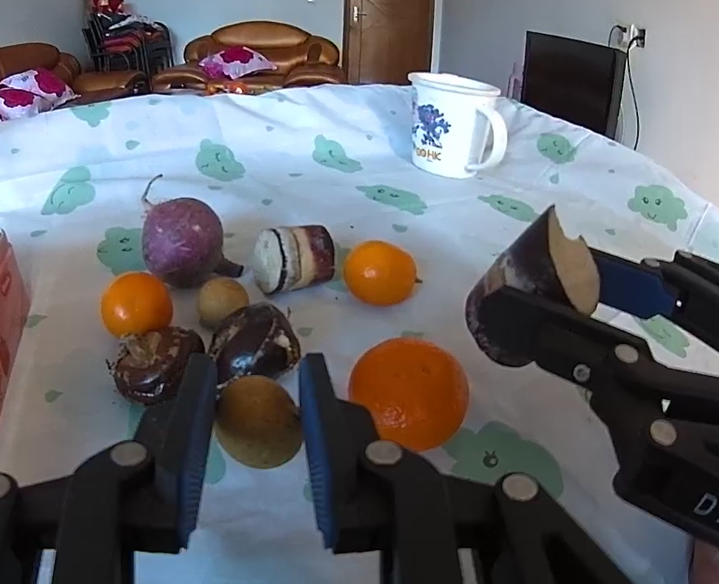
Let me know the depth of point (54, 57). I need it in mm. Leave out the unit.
2537
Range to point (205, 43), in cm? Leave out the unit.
332.7
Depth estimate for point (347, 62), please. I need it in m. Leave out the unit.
3.968
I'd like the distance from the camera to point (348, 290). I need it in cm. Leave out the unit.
26.1
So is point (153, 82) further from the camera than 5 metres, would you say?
no
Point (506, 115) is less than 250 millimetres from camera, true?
no
